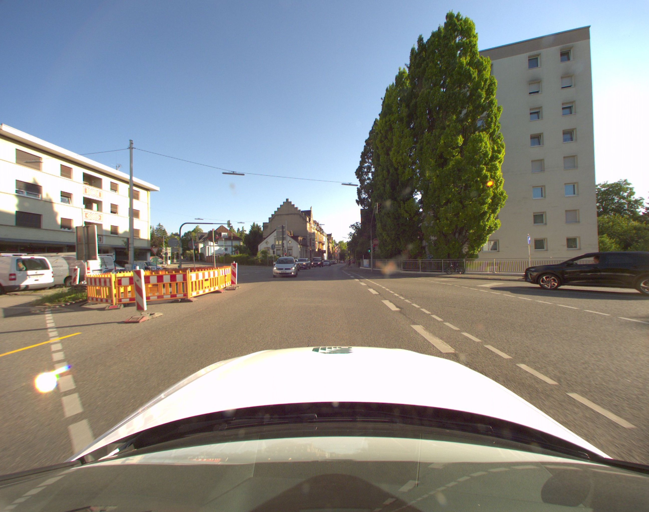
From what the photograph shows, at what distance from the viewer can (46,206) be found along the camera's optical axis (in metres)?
23.9

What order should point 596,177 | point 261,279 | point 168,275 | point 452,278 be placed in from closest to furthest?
point 168,275 → point 261,279 → point 452,278 → point 596,177

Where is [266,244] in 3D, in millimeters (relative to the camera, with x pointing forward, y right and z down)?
(64082, -16448, -2710)

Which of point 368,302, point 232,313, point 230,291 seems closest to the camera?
point 232,313

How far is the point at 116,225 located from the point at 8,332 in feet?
110

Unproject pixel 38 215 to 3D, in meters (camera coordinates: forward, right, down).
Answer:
(23.26, -27.80, -3.74)

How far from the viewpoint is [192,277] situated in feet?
30.5

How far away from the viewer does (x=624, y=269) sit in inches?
361

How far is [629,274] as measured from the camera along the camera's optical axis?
29.6 ft

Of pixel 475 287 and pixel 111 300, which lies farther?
pixel 475 287

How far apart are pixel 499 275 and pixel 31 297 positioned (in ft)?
88.5

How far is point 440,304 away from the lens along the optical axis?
719 centimetres

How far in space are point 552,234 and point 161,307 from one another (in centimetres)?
3365

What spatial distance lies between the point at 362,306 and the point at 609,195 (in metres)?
85.0

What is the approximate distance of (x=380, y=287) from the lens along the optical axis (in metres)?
11.5

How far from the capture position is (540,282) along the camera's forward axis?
10.9 metres

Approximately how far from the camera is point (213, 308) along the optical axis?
720cm

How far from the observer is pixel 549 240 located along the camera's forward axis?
82.8 ft

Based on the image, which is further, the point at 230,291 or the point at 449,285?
the point at 449,285

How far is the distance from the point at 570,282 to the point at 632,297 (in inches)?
87.9

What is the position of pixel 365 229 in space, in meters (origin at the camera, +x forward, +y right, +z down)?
(55.77, 8.31, -5.77)

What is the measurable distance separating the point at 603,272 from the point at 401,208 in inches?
579

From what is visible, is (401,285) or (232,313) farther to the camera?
(401,285)
